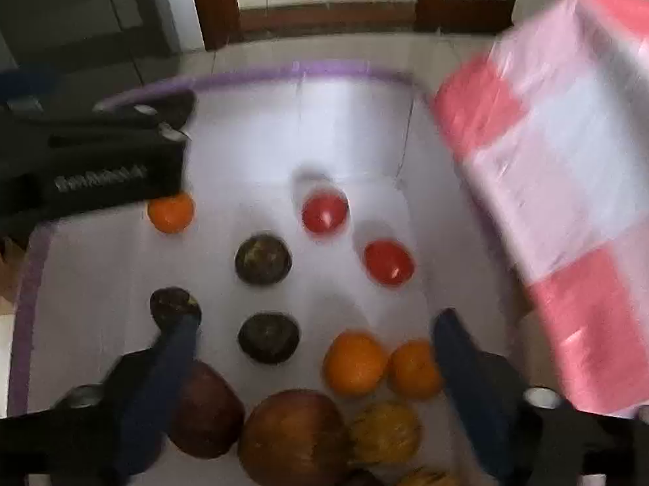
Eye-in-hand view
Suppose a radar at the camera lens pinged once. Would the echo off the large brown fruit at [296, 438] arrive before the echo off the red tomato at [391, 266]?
Yes
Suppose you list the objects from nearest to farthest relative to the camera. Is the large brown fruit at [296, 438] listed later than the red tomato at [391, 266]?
No
